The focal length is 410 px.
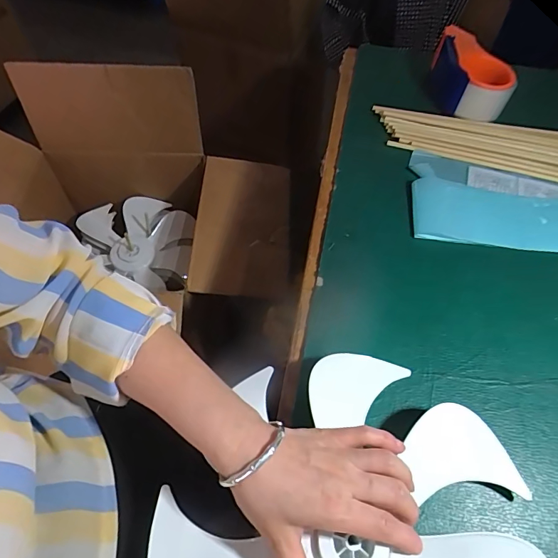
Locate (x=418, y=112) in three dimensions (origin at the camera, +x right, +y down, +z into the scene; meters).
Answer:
(0.198, -0.238, 0.589)

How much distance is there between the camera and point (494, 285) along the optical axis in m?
0.440

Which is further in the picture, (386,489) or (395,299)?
(395,299)

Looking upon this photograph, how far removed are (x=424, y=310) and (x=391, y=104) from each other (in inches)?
13.22

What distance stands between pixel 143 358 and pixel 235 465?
9.5 cm

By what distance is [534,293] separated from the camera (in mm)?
434

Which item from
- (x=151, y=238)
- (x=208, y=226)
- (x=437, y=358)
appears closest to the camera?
(x=437, y=358)

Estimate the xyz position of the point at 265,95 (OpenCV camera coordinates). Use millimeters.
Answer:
(-38, -503, 1133)

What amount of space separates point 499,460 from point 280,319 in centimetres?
73.2

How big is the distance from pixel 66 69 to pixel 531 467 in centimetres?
81.5

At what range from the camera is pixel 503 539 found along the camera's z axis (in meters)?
0.285

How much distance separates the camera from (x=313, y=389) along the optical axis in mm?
342

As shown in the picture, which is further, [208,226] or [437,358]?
[208,226]

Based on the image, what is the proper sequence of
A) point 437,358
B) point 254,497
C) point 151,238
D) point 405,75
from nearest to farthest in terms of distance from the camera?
point 254,497 < point 437,358 < point 405,75 < point 151,238

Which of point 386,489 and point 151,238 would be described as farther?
point 151,238

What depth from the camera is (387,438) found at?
1.031 feet

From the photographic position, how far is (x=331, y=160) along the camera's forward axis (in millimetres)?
532

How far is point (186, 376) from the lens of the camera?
0.285 metres

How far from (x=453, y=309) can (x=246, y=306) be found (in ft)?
2.261

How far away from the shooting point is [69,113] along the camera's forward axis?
723 mm

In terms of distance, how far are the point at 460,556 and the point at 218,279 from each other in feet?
1.459

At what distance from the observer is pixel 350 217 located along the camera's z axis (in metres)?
0.480

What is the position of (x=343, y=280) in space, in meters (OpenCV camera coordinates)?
(0.068, 0.001, 0.434)
